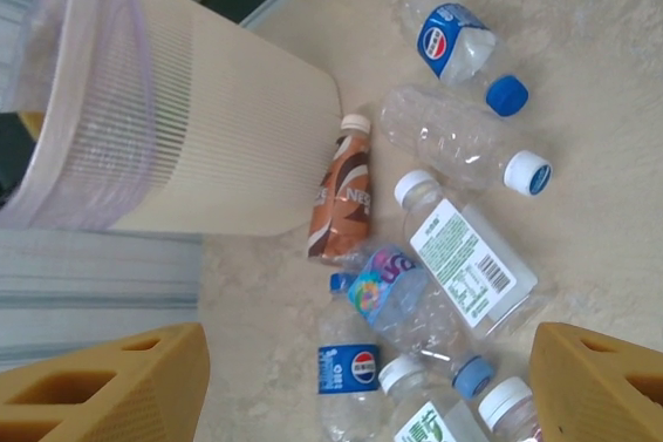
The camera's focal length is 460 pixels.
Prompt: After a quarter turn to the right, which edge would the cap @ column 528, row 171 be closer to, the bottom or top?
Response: Bottom

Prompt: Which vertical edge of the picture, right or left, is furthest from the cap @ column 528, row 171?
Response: Left

